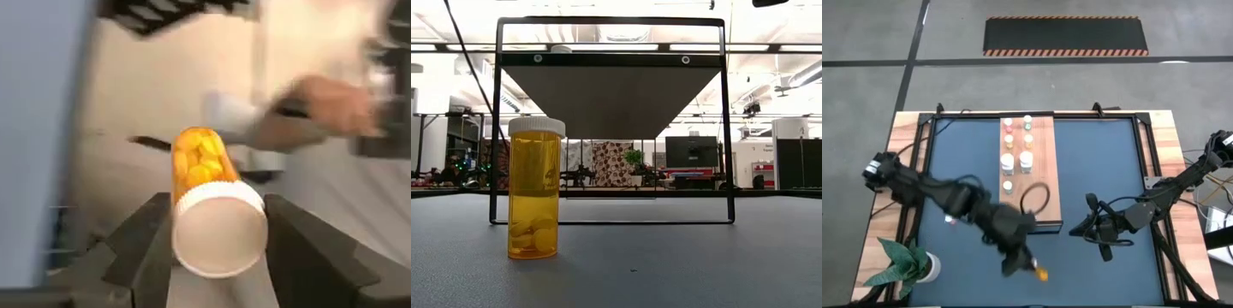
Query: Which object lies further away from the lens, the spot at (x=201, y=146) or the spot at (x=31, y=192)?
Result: The spot at (x=31, y=192)
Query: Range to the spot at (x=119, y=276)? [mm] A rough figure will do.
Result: Roughly 61 mm
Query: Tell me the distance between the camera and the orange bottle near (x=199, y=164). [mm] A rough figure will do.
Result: Roughly 112 mm
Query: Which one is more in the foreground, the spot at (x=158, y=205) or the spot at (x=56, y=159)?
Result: The spot at (x=158, y=205)
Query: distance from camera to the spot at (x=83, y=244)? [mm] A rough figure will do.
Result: Roughly 342 mm
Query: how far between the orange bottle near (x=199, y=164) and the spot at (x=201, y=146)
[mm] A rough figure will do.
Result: Roughly 14 mm
